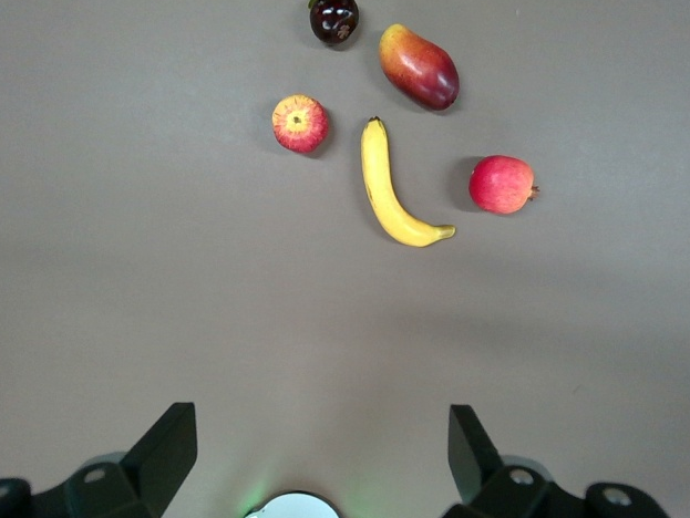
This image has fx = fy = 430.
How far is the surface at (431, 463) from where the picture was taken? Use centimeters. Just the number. 68.2
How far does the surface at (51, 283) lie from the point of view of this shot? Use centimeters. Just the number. 66.0
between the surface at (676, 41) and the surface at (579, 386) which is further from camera surface at (579, 386)
